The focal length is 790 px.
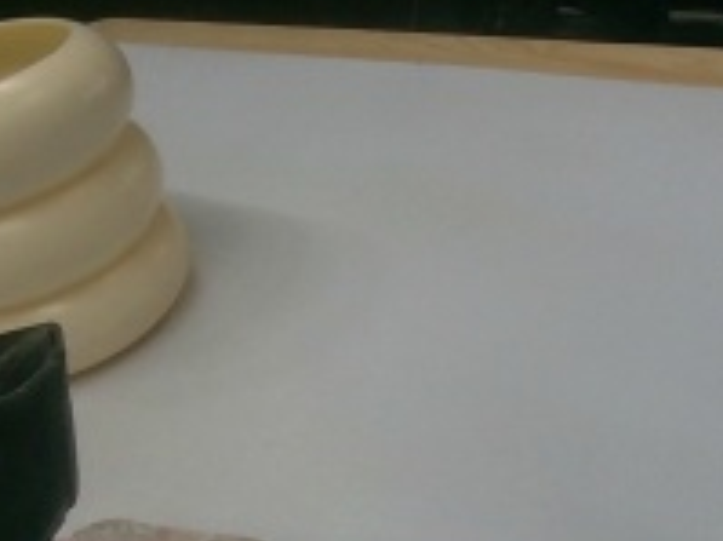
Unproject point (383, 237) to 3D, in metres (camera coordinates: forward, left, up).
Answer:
(0.312, -0.009, 0.013)

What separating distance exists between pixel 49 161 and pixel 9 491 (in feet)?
0.577

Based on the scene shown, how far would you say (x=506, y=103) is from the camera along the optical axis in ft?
1.300

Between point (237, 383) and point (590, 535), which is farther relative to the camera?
point (237, 383)

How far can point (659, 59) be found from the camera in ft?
1.506

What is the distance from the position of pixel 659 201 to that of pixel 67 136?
211 mm

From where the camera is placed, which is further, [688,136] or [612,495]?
[688,136]

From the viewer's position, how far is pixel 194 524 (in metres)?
0.209

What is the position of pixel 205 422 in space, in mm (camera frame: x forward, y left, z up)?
(241, 48, -47)

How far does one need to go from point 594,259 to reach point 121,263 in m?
0.161

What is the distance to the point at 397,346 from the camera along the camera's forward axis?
257mm

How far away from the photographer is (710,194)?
30.0 centimetres

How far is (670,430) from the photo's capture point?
0.685 feet

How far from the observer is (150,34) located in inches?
25.93

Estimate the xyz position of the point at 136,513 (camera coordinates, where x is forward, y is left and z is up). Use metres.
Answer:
(0.216, 0.062, -0.067)

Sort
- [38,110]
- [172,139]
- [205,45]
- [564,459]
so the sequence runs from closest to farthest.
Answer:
[564,459] → [38,110] → [172,139] → [205,45]

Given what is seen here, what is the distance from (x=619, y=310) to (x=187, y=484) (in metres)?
0.145

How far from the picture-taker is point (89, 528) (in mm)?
211

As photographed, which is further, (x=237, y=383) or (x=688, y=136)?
(x=688, y=136)

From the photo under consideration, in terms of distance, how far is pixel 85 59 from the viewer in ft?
0.796

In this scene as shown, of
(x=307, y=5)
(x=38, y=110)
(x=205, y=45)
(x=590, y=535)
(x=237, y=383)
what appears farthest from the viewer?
(x=307, y=5)

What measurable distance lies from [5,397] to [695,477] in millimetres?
173

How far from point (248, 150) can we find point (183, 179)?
0.122ft
